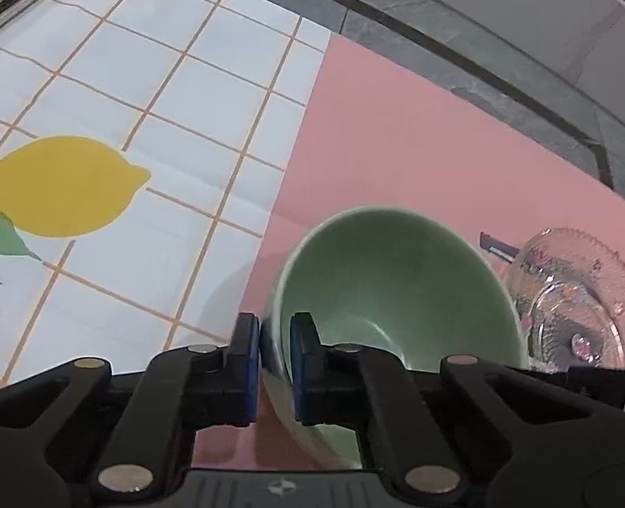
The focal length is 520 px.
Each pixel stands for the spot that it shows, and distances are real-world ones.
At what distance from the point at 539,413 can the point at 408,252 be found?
4.56 inches

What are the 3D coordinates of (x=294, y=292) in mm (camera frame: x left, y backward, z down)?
(6, -175, 13)

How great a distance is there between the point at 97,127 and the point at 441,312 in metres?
0.164

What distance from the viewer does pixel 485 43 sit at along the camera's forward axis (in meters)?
1.198

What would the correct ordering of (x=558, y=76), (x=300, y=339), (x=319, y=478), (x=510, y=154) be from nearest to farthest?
(x=319, y=478) < (x=300, y=339) < (x=510, y=154) < (x=558, y=76)

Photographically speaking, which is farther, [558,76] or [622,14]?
[558,76]

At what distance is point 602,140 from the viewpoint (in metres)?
1.235

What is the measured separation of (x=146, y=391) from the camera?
85 millimetres

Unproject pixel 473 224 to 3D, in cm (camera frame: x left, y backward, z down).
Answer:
(-8.8, -27.7, -1.5)

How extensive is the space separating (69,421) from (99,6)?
9.60 inches

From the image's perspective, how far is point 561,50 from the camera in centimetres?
122.0

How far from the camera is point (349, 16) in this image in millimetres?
1014

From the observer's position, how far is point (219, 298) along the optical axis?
0.660 ft

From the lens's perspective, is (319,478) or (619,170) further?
(619,170)

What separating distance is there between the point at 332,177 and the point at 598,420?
19.4 cm

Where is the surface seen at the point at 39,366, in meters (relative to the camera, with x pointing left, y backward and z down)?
(0.094, -0.161, 0.041)

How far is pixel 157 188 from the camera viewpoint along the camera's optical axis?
0.211 metres

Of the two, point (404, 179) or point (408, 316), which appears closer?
point (408, 316)

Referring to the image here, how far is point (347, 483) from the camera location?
0.063 m

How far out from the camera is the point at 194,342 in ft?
0.622

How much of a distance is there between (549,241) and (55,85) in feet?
0.934

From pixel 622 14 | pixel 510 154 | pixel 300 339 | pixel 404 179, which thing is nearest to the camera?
pixel 300 339

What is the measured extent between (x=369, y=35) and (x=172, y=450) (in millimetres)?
1063
